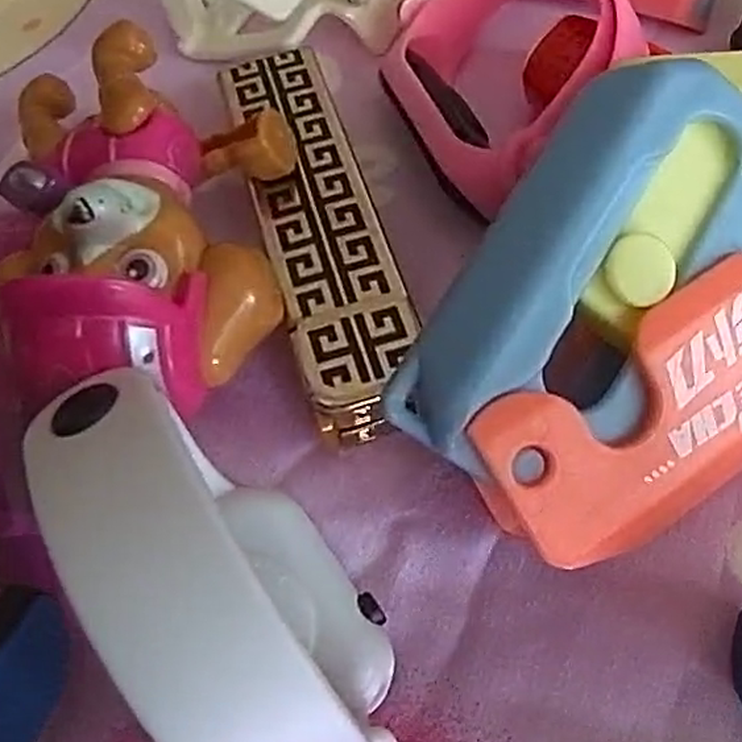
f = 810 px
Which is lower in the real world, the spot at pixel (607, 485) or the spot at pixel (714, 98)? It's the spot at pixel (607, 485).
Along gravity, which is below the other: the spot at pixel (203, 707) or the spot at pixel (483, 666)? The spot at pixel (483, 666) is lower.
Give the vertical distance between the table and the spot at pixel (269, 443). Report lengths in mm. It's 0 mm up.
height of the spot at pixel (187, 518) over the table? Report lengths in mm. Its height is 39 mm.
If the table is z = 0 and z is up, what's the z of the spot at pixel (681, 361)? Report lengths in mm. It's 21 mm up.
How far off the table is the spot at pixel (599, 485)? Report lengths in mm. It's 16 mm up.
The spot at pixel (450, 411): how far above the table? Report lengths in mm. Its height is 23 mm.
